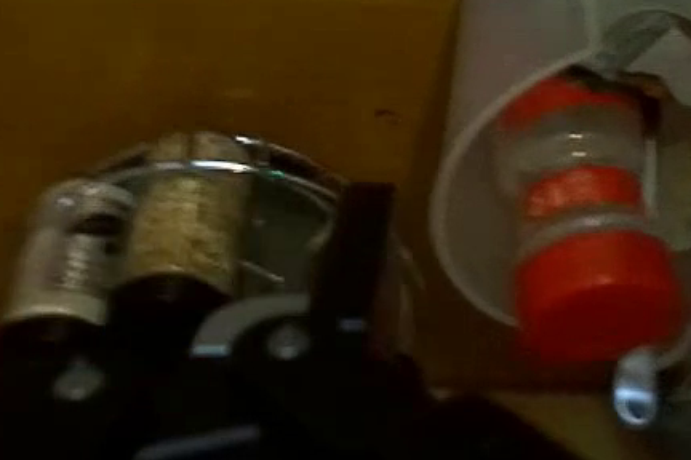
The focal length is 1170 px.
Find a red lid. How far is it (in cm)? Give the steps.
Position in the image: (599, 288)
Opposite edges: (517, 312), (677, 280)
Apparent size = sqrt((677 - 517)^2 + (312 - 280)^2) = 163 px
Physical size ≈ 5.0 cm
Distance = focal length * physical size / apparent size = 1170 * 5.0 / 163 = 35.9 cm
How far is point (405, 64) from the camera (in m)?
0.473
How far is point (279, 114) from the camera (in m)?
0.483
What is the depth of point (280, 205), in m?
0.494
